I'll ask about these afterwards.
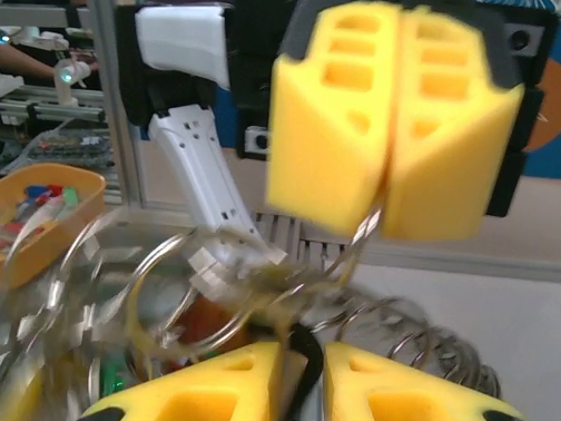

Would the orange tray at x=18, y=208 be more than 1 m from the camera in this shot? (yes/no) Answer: No
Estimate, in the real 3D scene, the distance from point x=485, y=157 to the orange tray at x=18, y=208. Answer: Approx. 0.799 m
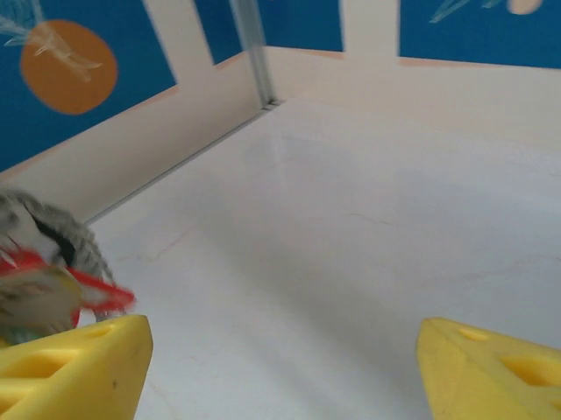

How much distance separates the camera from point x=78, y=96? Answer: Approx. 0.659 m
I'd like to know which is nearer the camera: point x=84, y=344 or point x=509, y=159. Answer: Point x=84, y=344
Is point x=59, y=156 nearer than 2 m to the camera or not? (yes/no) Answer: Yes
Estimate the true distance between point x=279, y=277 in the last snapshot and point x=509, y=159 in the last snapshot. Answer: Approx. 0.419 m
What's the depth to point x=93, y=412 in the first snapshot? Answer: Approx. 0.065 m
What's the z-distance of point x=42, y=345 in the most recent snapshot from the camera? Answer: Approx. 0.073 m
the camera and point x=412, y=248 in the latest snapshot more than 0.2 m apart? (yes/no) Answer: Yes
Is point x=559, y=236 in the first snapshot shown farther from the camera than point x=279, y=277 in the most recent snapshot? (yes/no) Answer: Yes
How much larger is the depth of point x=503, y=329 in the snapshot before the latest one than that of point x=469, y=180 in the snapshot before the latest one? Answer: Approx. 0.510 m
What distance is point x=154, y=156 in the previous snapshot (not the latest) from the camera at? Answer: Approx. 0.739 m
